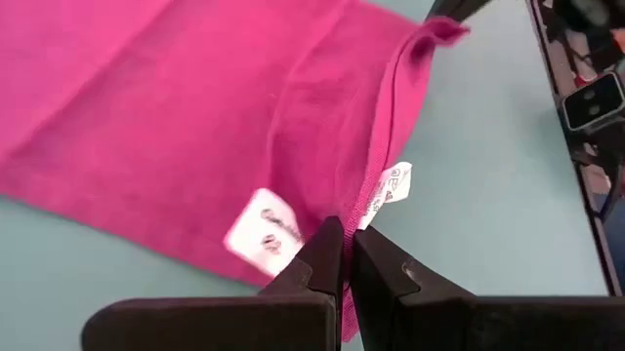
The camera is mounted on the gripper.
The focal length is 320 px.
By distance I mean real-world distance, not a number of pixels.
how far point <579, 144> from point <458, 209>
About 16.1 cm
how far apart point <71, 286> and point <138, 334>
About 16.0 cm
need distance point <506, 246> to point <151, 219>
About 23.7 cm
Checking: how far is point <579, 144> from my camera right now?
About 29.0 cm
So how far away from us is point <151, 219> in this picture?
About 17.8 cm
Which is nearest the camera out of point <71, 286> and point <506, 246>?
Point <71, 286>
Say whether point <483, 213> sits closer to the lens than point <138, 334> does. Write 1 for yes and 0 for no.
0
